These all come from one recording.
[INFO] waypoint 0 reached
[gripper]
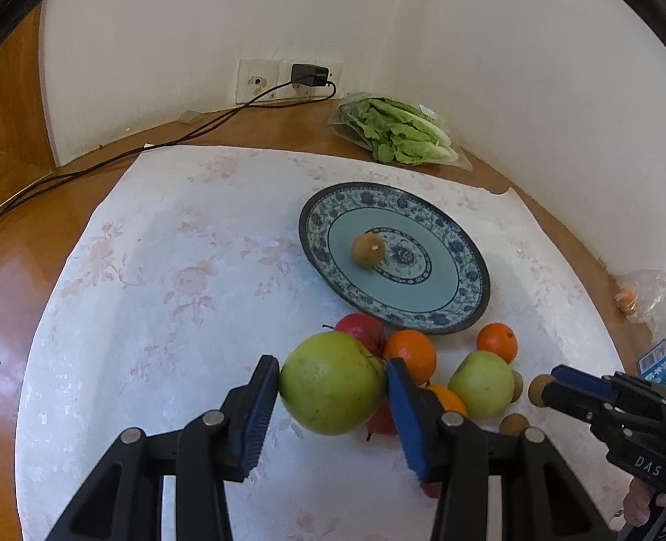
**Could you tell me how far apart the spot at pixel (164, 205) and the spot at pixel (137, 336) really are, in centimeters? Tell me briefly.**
13.7 cm or so.

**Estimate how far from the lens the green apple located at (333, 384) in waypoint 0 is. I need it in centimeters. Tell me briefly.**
It's roughly 9.9 cm from the lens.

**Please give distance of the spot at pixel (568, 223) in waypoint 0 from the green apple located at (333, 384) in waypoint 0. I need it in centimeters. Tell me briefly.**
It comes to 68.8 cm.

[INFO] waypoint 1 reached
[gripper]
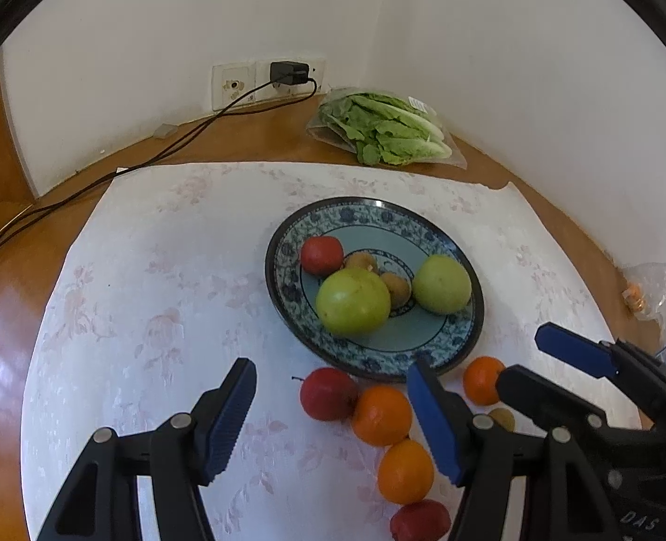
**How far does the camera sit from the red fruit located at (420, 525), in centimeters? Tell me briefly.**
I'd say 9.7 cm.

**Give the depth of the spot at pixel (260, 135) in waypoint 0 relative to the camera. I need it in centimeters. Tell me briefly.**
About 37.8 cm from the camera.

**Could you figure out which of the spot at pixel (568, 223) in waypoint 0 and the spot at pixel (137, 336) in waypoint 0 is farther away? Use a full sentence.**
The farther one is the spot at pixel (568, 223) in waypoint 0.

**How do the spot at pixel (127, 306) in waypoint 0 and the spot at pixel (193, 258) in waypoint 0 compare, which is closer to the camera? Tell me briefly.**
The spot at pixel (127, 306) in waypoint 0 is closest.

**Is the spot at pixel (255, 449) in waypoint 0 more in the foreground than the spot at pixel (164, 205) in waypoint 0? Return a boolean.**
True

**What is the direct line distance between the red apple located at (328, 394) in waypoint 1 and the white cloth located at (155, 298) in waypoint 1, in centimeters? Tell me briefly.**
It comes to 14.3 cm.

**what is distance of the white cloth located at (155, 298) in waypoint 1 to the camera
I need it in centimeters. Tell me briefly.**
The depth is 18.2 cm.

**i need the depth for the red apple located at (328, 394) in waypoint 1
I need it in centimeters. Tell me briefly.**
That's 13.8 cm.

